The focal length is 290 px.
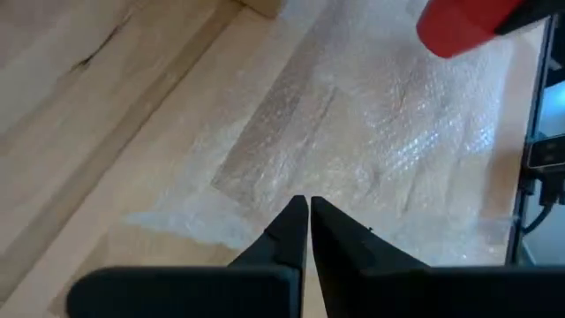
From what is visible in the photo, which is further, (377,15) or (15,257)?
(377,15)

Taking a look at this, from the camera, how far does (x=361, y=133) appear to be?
0.986 feet

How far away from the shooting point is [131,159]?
8.97 inches

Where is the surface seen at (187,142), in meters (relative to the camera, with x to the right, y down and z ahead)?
(-0.083, -0.016, 0.244)

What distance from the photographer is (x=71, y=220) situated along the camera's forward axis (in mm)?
205

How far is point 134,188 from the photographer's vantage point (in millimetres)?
223

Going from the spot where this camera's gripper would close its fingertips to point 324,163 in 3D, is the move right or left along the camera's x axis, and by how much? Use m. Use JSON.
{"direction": "right", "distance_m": 0.028}

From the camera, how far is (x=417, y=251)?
0.284m

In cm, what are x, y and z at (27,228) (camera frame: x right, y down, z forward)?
(-17.8, 4.6, 19.6)

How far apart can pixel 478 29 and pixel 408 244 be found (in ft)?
0.723

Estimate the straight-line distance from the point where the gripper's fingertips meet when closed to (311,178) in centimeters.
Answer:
16.1

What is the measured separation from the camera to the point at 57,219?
203 millimetres

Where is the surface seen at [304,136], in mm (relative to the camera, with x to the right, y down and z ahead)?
(19, -25, 279)

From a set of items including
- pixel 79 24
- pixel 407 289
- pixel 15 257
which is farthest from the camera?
pixel 79 24

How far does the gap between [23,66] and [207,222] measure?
0.188 m

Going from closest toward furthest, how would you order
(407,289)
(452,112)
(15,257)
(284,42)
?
1. (407,289)
2. (15,257)
3. (284,42)
4. (452,112)

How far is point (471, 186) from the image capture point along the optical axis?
0.328 metres

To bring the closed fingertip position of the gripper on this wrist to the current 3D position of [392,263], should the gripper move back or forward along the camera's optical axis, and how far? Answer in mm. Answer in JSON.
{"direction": "back", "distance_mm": 50}

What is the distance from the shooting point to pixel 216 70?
270 mm

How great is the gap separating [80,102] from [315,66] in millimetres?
218

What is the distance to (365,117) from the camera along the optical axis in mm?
308

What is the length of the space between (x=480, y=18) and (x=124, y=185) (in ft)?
1.144

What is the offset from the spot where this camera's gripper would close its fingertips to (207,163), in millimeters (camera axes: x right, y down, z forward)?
(-76, -17, 135)

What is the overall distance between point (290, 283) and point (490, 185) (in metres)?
0.389

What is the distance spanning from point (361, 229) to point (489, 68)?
0.439 metres

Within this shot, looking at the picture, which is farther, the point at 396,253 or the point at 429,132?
the point at 429,132
